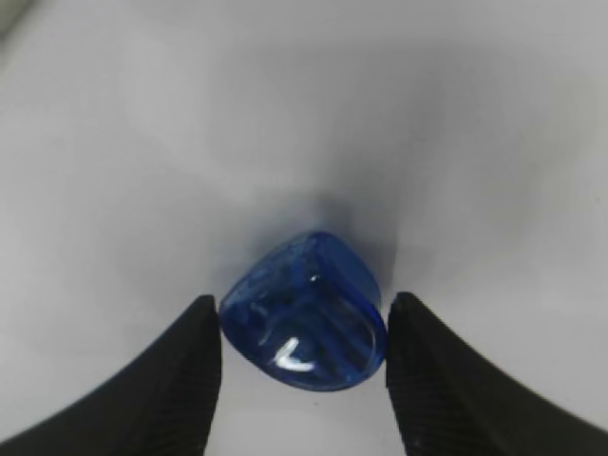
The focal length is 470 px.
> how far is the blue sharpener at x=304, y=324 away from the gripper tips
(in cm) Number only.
0.6
